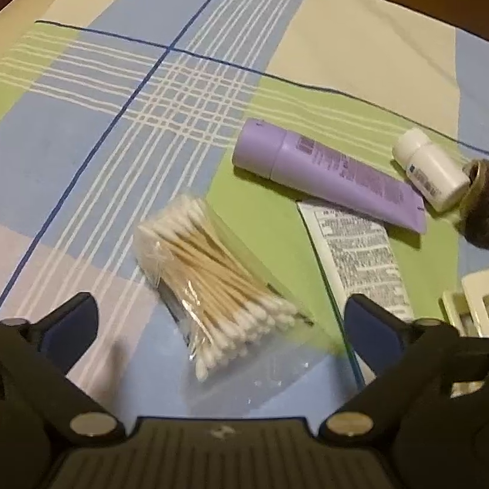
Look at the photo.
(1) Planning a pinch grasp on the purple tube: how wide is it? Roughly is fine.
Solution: 3 centimetres
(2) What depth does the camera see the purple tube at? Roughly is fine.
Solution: 22 centimetres
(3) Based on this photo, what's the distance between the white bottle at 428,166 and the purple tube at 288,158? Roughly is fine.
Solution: 8 centimetres
